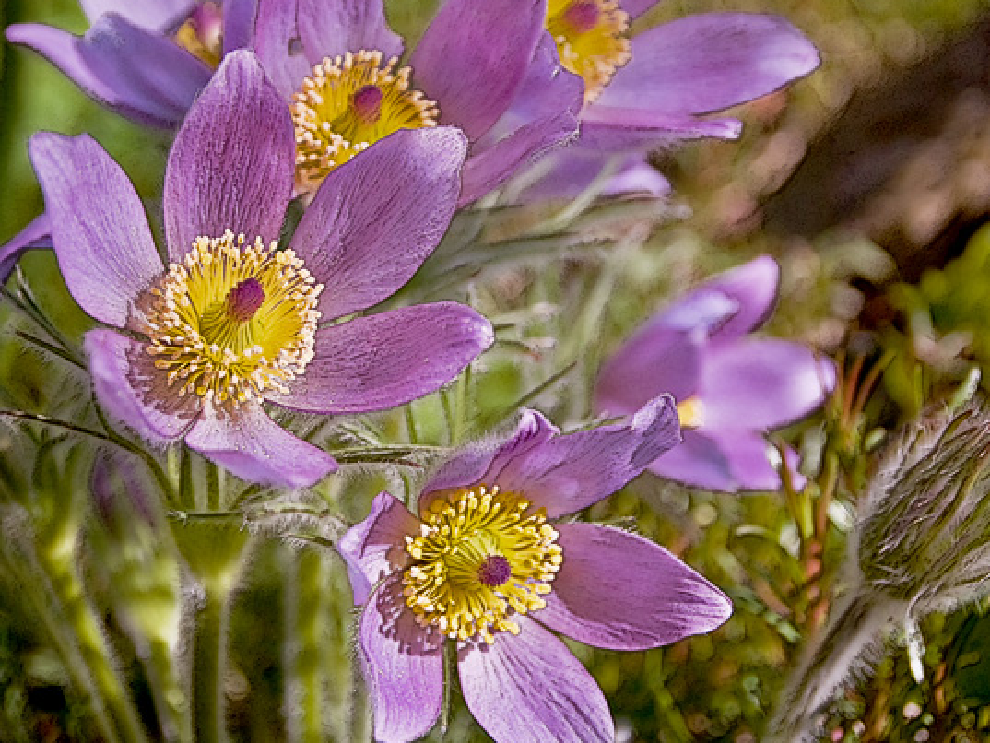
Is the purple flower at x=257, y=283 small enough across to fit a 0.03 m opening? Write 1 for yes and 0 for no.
0

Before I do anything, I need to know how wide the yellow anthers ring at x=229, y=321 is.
about 0.023 m

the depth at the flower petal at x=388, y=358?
about 0.208 m

